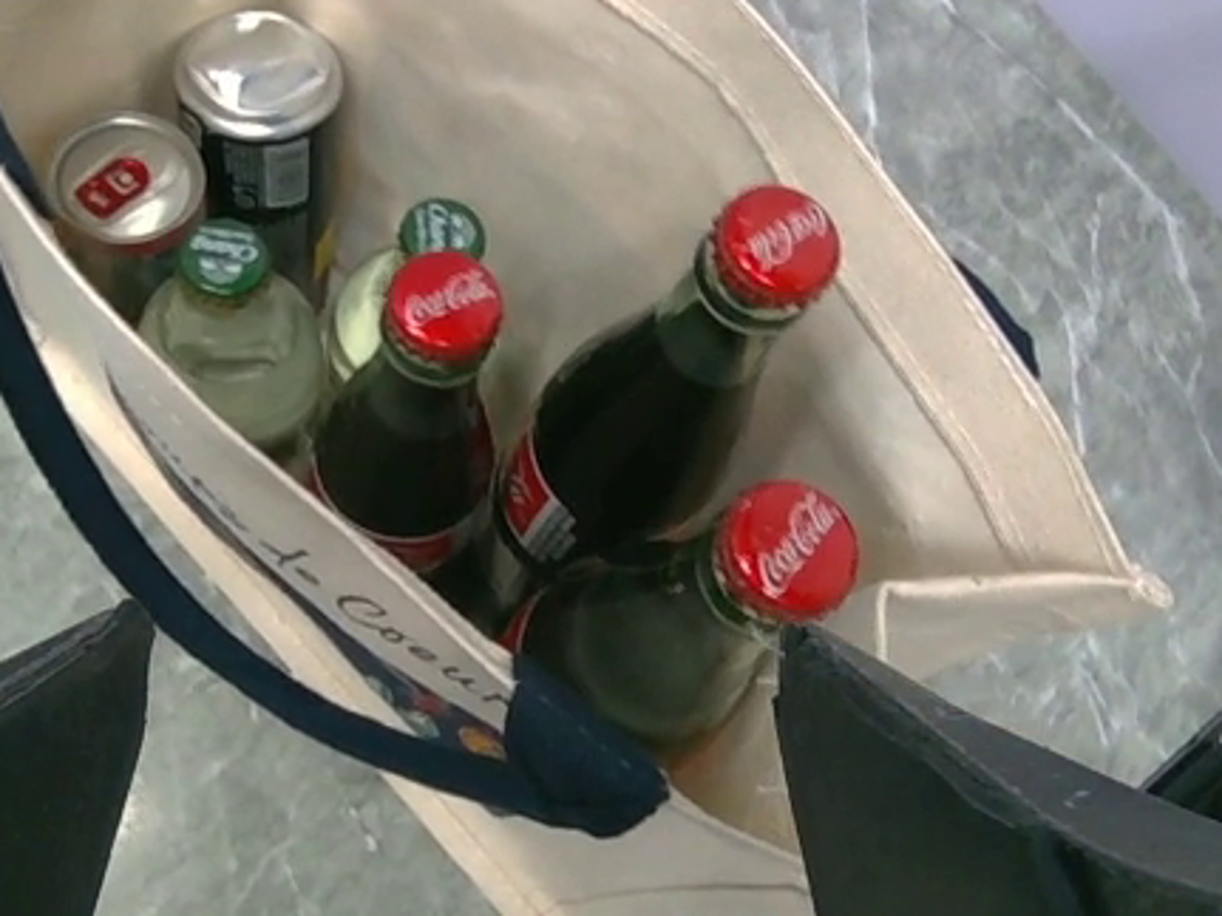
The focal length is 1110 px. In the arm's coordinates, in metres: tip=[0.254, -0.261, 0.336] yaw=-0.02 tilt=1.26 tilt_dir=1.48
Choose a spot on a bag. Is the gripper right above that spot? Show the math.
Bag: pixel (559, 75)
Going straight down, the gripper lands at: (321, 834)
Gap right in the image ≈ 0.045 m
Gap up in the image ≈ 0.209 m
Image right, in the arm's axes = (cos(yaw), sin(yaw)) = (cos(-0.02), sin(-0.02)) = (1.000, -0.020)
Image up, in the arm's axes = (-sin(yaw), cos(yaw)) = (0.020, 1.000)
Move = gap right * image right + gap up * image up = 0.045 * (1.000, -0.020) + 0.209 * (0.020, 1.000) = (0.049, 0.208) m
Target = tip + move = (0.254, -0.261) + (0.049, 0.208) = (0.303, -0.053) m
Length of the move = sqrt(0.049^2 + 0.208^2) = 0.214 m
Lined up (within 0.02 m)? 0.214 >= 0.02, so no
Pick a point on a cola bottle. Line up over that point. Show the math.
Cola bottle: pixel (662, 642)
Going straight down, the gripper lands at: (321, 834)
Gap right in the image ≈ 0.065 m
Gap up in the image ≈ 0.029 m
Image right, in the arm's axes = (cos(yaw), sin(yaw)) = (cos(-0.02), sin(-0.02)) = (1.000, -0.020)
Image up, in the arm's axes = (-sin(yaw), cos(yaw)) = (0.020, 1.000)
Move = gap right * image right + gap up * image up = 0.065 * (1.000, -0.020) + 0.029 * (0.020, 1.000) = (0.066, 0.028) m
Target = tip + move = (0.254, -0.261) + (0.066, 0.028) = (0.320, -0.233) m
Length of the move = sqrt(0.066^2 + 0.028^2) = 0.072 m
Lined up before moving (within 0.02 m)? 0.072 >= 0.02, so no
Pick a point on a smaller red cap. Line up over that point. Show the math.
Smaller red cap: pixel (440, 296)
Going straight down, the gripper lands at: (321, 834)
Gap right in the image ≈ 0.005 m
Gap up in the image ≈ 0.098 m
Image right, in the arm's axes = (cos(yaw), sin(yaw)) = (cos(-0.02), sin(-0.02)) = (1.000, -0.020)
Image up, in the arm's axes = (-sin(yaw), cos(yaw)) = (0.020, 1.000)
Move = gap right * image right + gap up * image up = 0.005 * (1.000, -0.020) + 0.098 * (0.020, 1.000) = (0.007, 0.098) m
Target = tip + move = (0.254, -0.261) + (0.007, 0.098) = (0.261, -0.163) m
Length of the move = sqrt(0.007^2 + 0.098^2) = 0.098 m
Lined up before moving (within 0.02 m)? 0.098 >= 0.02, so no
